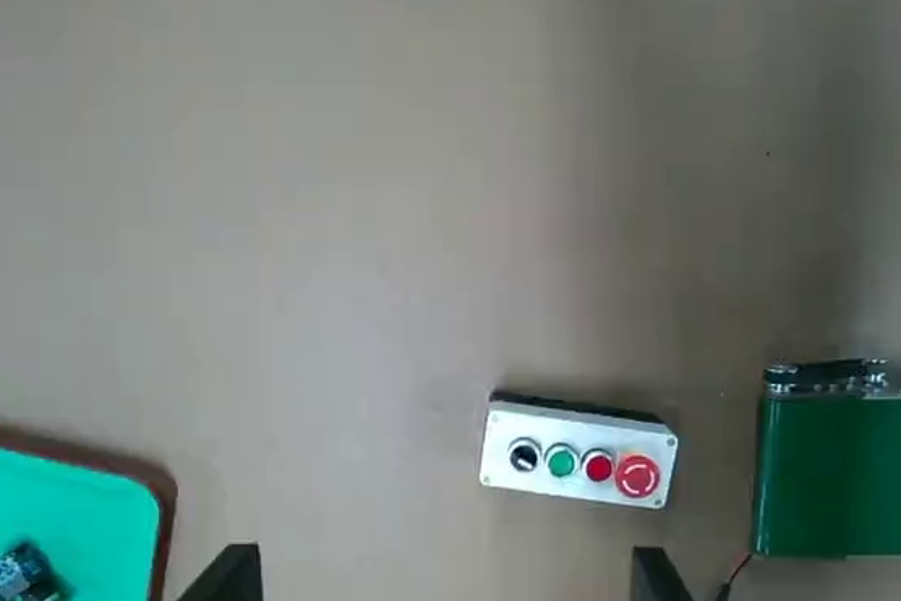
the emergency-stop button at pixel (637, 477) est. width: 3.8 cm.
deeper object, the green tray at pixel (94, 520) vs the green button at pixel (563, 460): The green tray.
